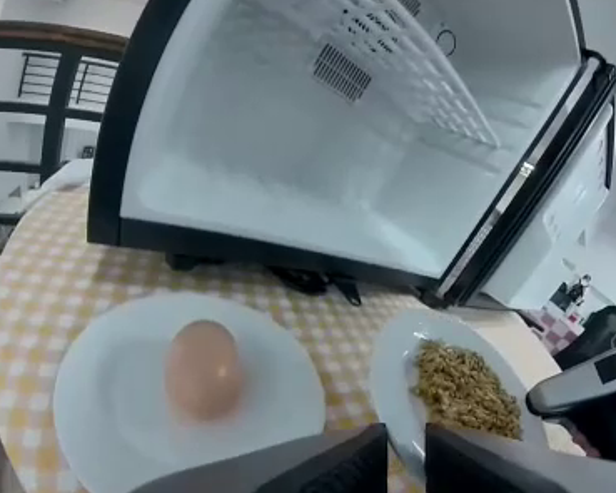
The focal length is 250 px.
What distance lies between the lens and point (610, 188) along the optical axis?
1.120 ft

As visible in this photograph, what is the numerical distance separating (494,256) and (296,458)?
365mm

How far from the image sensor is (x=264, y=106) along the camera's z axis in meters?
0.351

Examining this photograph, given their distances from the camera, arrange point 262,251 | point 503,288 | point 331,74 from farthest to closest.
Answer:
point 331,74 > point 503,288 > point 262,251

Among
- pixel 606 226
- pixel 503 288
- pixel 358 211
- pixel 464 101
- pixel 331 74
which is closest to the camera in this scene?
pixel 464 101

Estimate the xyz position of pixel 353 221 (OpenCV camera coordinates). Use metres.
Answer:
(0.062, -0.037, 0.362)

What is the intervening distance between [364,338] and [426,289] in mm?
180

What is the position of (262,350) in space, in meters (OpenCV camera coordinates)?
(-0.035, 0.073, 0.179)

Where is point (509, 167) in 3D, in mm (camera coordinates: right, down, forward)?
(273, -129, 284)

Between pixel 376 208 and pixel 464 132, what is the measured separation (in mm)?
209

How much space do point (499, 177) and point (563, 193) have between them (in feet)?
0.378

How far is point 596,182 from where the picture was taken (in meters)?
0.320

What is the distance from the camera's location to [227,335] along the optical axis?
0.485ft

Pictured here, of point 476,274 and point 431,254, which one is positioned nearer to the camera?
point 476,274

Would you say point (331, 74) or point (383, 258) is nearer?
point (383, 258)

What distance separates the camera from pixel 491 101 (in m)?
0.318

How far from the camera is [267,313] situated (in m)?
0.228

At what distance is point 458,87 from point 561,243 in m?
0.447

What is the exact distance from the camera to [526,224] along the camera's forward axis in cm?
27.4

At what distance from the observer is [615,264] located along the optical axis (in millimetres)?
2452

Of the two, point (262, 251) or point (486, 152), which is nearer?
point (262, 251)

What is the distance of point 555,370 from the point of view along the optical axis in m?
0.315

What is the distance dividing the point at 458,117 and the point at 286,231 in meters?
0.296
